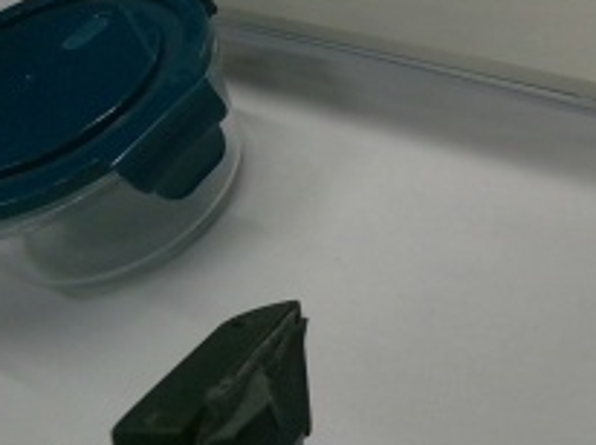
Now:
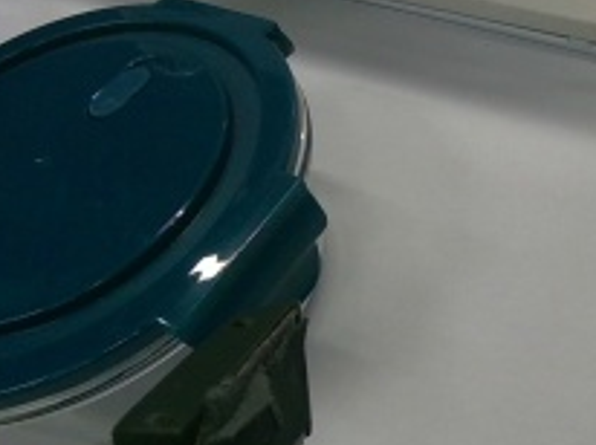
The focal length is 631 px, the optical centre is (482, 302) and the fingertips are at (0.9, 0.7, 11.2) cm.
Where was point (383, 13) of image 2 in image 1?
[402, 71]
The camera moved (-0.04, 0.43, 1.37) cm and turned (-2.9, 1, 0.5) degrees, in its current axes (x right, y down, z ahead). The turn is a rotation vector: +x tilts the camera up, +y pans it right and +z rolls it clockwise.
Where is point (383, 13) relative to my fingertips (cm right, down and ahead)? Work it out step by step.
Match in image 1: (402, 71)
Lens distortion: small
Without the rotation = (402, 71) rotated by (2.9, -1, -0.5) degrees = (387, 34)
Shift in y = 34 - 13 = 21 px
Pixels from centre = 34 - 302 = -268 px
Depth = (focal length * move down - pixels from centre * move ahead) / shift = (631 * 0.43 - (-268) * 1.37) / 21 = (271.33 - (-367.16)) / 21 = 638.49 / 21 = 30.4 cm
Right of the camera: about -4.8 cm
Down from the camera: about -14.1 cm
Offset = (right, down, depth) - fingertips = (-4.8, -14.1, 30.4) - (0.9, 0.7, 11.2) = (-5.7, -14.8, 19.2) cm
Between the fingers? no
